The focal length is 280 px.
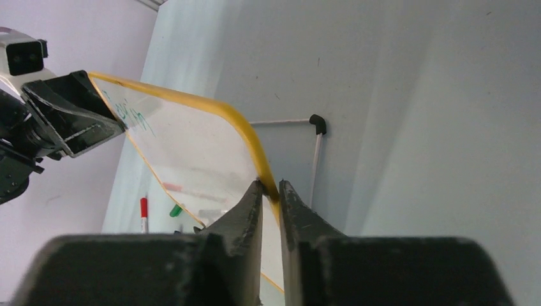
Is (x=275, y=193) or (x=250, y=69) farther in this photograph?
(x=250, y=69)

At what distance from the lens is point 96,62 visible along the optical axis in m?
0.735

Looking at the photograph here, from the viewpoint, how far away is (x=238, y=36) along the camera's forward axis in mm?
443

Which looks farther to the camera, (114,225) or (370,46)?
(114,225)

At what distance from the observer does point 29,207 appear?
682 millimetres

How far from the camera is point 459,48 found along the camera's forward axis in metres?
0.208

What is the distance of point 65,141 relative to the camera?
34.2cm

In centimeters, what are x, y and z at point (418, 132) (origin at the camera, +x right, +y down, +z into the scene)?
(11.6, -1.8, 21.7)

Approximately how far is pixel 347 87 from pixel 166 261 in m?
0.269

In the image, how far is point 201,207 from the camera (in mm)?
290

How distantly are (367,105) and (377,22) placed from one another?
3.30 inches

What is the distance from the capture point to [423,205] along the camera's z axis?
20.4cm

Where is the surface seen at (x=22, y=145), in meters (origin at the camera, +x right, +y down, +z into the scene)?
(-0.359, -0.012, 0.390)

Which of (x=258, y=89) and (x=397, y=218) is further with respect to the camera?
(x=258, y=89)

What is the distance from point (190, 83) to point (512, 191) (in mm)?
505

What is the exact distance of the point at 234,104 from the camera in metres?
0.410

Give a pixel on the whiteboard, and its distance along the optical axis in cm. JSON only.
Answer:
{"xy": [185, 153], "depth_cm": 22.5}

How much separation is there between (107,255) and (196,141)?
16.1 cm
